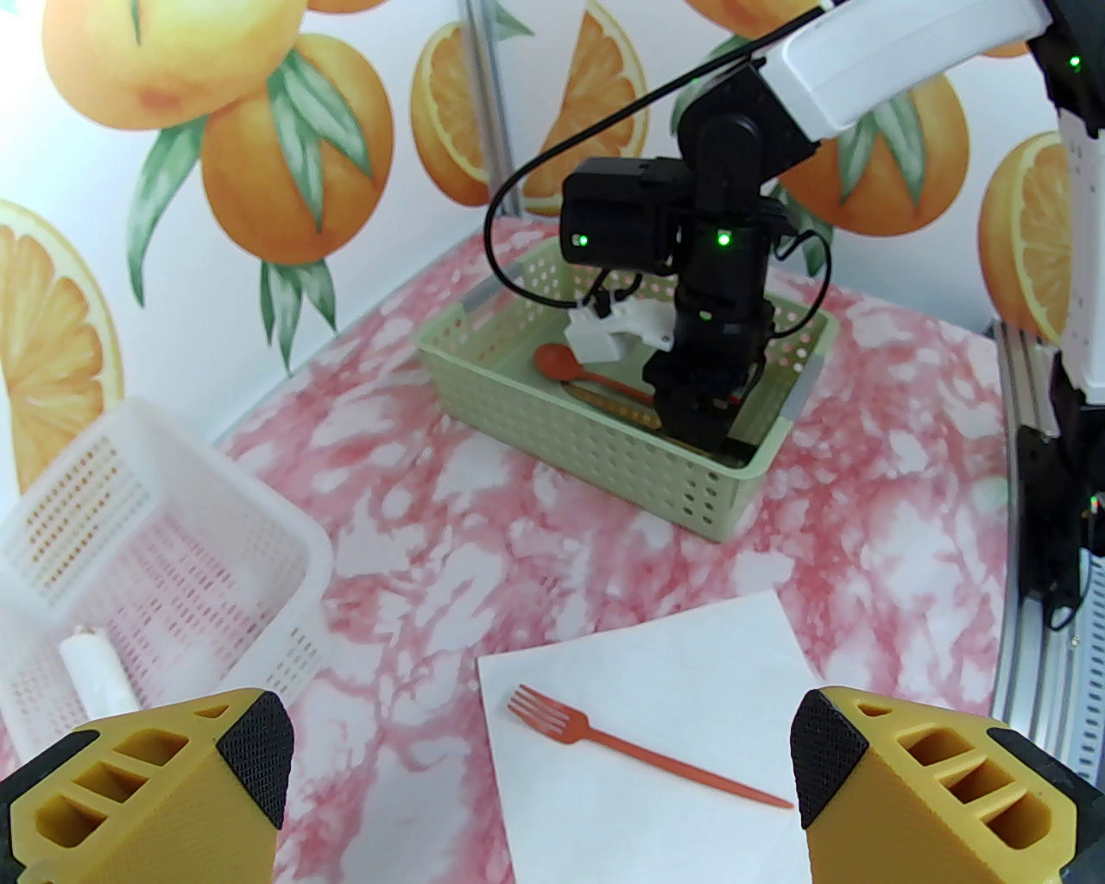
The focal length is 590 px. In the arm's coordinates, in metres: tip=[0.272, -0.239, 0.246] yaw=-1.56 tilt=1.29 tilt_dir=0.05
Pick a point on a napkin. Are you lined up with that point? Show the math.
Napkin: at (708, 685)
Going straight down, the gripper lands at: (584, 847)
Gap right in the picture ≈ 0.081 m
Gap up in the picture ≈ 0.091 m
Picture right, in the arm's axes = (cos(yaw), sin(yaw)) = (cos(-1.56), sin(-1.56)) = (0.011, -1.000)
Picture up, in the arm's axes = (-sin(yaw), cos(yaw)) = (1.000, 0.011)
Move = gap right · picture right + gap up · picture up = 0.081 · (0.011, -1.000) + 0.091 · (1.000, 0.011) = (0.092, -0.080) m
Target = tip + move = (0.272, -0.239) + (0.092, -0.080) = (0.364, -0.319) m
Length of the move = √(0.092² + (-0.080)²) = 0.122 m
Lined up (within 0.02 m)? 0.122 ≥ 0.02, so no
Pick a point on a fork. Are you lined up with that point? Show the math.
Fork: at (550, 716)
Going straight down, the gripper lands at: (584, 847)
Gap right in the picture ≈ -0.014 m
Gap up in the picture ≈ 0.083 m
Picture right, in the arm's axes = (cos(yaw), sin(yaw)) = (cos(-1.56), sin(-1.56)) = (0.011, -1.000)
Picture up, in the arm's axes = (-sin(yaw), cos(yaw)) = (1.000, 0.011)
Move = gap right · picture right + gap up · picture up = -0.014 · (0.011, -1.000) + 0.083 · (1.000, 0.011) = (0.083, 0.015) m
Target = tip + move = (0.272, -0.239) + (0.083, 0.015) = (0.355, -0.224) m
Length of the move = √(0.083² + 0.015²) = 0.084 m
Lined up (within 0.02 m)? 0.084 ≥ 0.02, so no
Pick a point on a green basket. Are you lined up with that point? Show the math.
Green basket: at (653, 468)
Going straight down, the gripper lands at: (584, 847)
Gap right in the picture ≈ 0.065 m
Gap up in the picture ≈ 0.219 m
Picture right, in the arm's axes = (cos(yaw), sin(yaw)) = (cos(-1.56), sin(-1.56)) = (0.011, -1.000)
Picture up, in the arm's axes = (-sin(yaw), cos(yaw)) = (1.000, 0.011)
Move = gap right · picture right + gap up · picture up = 0.065 · (0.011, -1.000) + 0.219 · (1.000, 0.011) = (0.220, -0.063) m
Target = tip + move = (0.272, -0.239) + (0.220, -0.063) = (0.492, -0.302) m
Length of the move = √(0.220² + (-0.063)²) = 0.229 m
Lined up (within 0.02 m)? 0.229 ≥ 0.02, so no
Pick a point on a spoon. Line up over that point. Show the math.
Spoon: at (554, 360)
Going straight down, the gripper lands at: (584, 847)
Gap right in the picture ≈ 0.009 m (as if seen from straight overhead; perspective puts the point's pixel left of the landing spot)
Gap up in the picture ≈ 0.394 m
Picture right, in the arm's axes = (cos(yaw), sin(yaw)) = (cos(-1.56), sin(-1.56)) = (0.011, -1.000)
Picture up, in the arm's axes = (-sin(yaw), cos(yaw)) = (1.000, 0.011)
Move = gap right · picture right + gap up · picture up = 0.009 · (0.011, -1.000) + 0.394 · (1.000, 0.011) = (0.394, -0.005) m
Target = tip + move = (0.272, -0.239) + (0.394, -0.005) = (0.666, -0.244) m
Length of the move = √(0.394² + (-0.005)²) = 0.394 m
Lined up before moving (within 0.02 m)? 0.394 ≥ 0.02, so no
